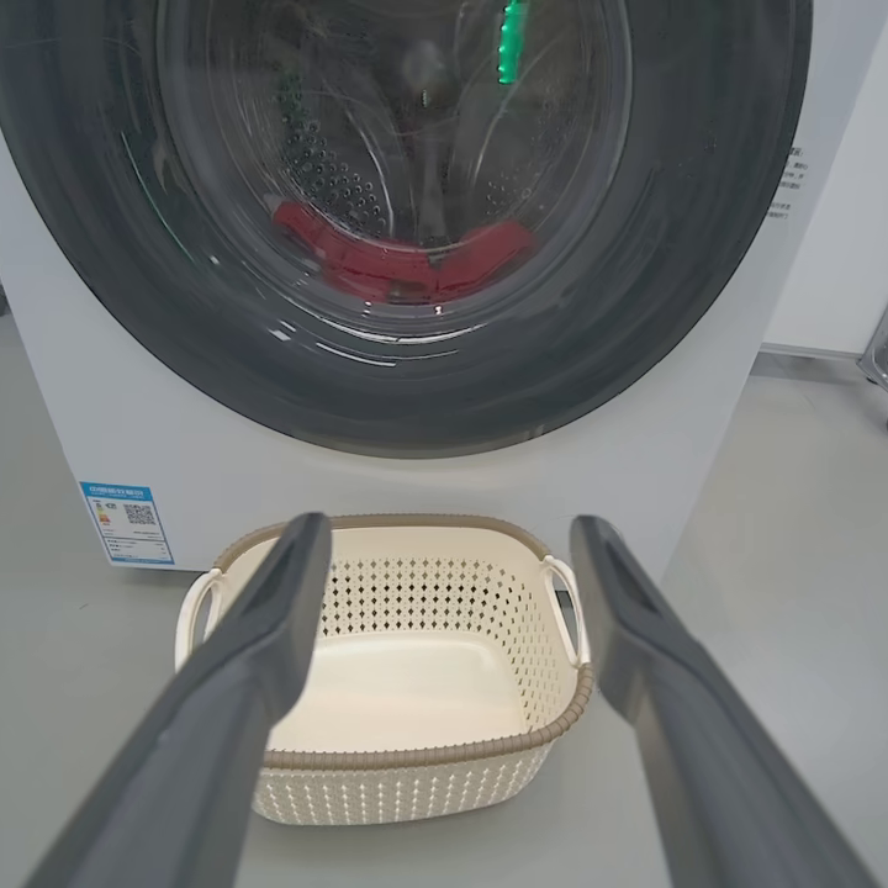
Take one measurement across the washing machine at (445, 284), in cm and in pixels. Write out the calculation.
Physical size ≈ 56.6 cm
Endpoints: (5, 284), (781, 284)
Size in the image = 781 - 5 = 776 px
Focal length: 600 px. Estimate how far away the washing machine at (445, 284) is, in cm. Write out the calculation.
Distance from the camera = focal length * physical size / size in the image = 600 * 56.6 / 776 = 43.8 cm
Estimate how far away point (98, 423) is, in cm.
50.1
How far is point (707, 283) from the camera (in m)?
0.39
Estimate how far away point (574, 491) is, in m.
0.55
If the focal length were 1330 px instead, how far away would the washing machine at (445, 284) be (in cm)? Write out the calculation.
Distance from the camera = focal length * physical size / size in the image = 1330 * 56.6 / 776 = 97.0 cm
